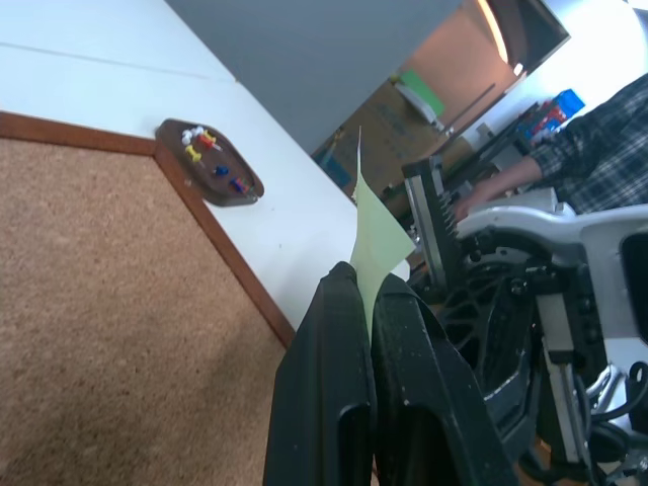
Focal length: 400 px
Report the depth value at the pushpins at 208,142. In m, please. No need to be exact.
Depth: 0.35 m.

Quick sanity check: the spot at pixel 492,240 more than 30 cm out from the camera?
No

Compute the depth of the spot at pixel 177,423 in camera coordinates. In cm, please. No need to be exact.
Roughly 16 cm.

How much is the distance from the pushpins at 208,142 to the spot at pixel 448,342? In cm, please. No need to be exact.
Approximately 33 cm.

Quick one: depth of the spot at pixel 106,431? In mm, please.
Its depth is about 140 mm.

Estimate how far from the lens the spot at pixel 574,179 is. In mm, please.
Roughly 883 mm from the viewpoint.

